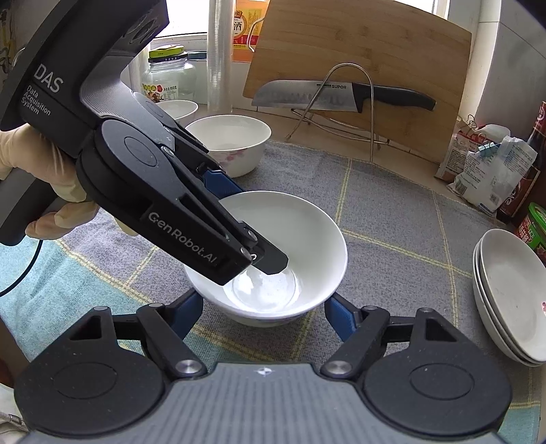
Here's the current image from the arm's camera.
In this picture, how far from the camera is point (261, 210), in centimeters? -> 18.4
Which is the far one, the white bowl seen at (300, 232) or point (400, 336)? -> white bowl seen at (300, 232)
Judge whether point (270, 266) lies more than 20 centimetres away from the camera. Return a boolean. -> false
Please report how much more distance separates the camera from point (202, 45) than from point (140, 137). Use centimeters. -> 42.0
Guess how far point (410, 160) is from the lens. Use centimeters. -> 40.6
